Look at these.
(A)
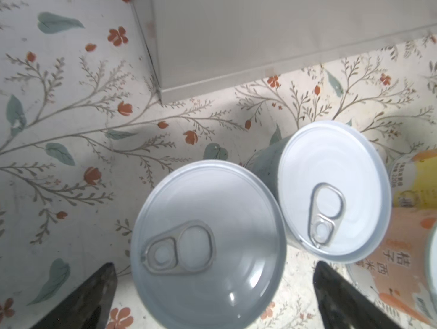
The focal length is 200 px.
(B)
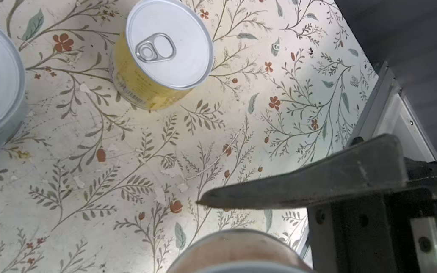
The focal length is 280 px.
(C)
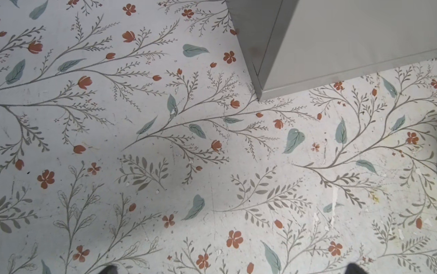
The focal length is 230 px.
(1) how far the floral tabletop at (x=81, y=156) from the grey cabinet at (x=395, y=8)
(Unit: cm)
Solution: 31.9 centimetres
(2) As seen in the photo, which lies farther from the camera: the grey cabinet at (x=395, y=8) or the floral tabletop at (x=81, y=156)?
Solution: the floral tabletop
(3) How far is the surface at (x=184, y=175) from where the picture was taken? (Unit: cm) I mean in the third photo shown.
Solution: 24.2 centimetres
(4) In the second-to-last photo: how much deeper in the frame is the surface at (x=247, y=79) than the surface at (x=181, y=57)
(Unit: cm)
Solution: 11.0 centimetres
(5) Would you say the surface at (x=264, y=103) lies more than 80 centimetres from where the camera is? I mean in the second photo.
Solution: nope
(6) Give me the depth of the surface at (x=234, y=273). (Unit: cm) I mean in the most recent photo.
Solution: 21.4 centimetres
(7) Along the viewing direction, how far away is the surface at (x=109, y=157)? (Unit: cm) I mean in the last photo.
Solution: 24.6 centimetres
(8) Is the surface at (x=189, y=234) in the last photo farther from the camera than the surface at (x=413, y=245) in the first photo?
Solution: yep
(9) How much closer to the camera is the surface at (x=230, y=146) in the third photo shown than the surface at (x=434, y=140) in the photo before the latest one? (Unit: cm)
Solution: 34.0 centimetres
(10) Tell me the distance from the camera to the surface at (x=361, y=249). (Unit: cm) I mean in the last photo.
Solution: 22.4 centimetres
